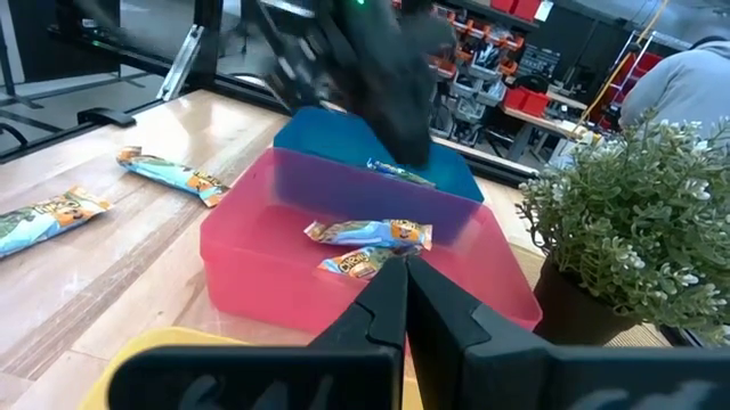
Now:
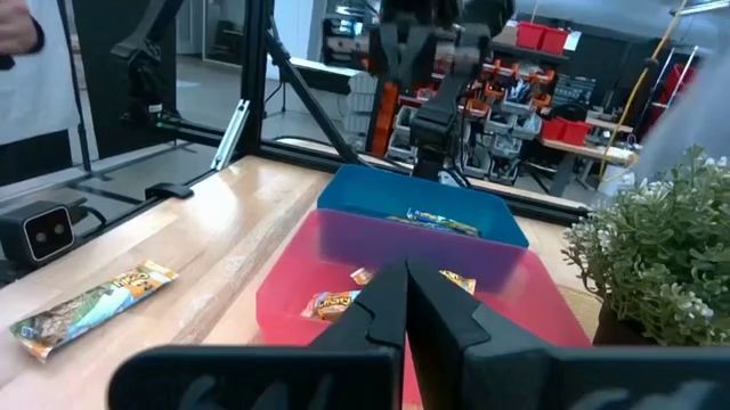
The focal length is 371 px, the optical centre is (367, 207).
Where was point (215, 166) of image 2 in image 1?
[161, 97]
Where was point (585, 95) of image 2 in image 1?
[549, 68]
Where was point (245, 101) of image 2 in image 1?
[199, 27]
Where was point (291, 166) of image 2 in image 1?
[248, 105]
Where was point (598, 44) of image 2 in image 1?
[567, 18]
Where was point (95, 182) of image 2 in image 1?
[20, 109]
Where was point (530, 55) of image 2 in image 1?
[503, 18]
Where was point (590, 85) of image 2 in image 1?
[554, 59]
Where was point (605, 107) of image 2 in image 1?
[565, 83]
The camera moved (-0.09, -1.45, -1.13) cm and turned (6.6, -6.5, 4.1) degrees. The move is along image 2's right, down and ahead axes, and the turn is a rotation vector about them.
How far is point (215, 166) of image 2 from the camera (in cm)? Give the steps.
In image 1: (161, 97)
Lens distortion: small
Corrected for the turn = (161, 97) rotated by (-6.6, 6.5, -4.1) degrees = (212, 159)
Shift in y = 159 - 166 = -7 px, too small to triangulate
Estimated depth ~ 65.9 cm
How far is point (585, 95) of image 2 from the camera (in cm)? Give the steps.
In image 1: (549, 68)
Lens distortion: small
Corrected for the turn = (549, 68) rotated by (-6.6, 6.5, -4.1) degrees = (587, 94)
Shift in x = 587 - 585 = 2 px, too small to triangulate
Estimated depth ~ 344.4 cm
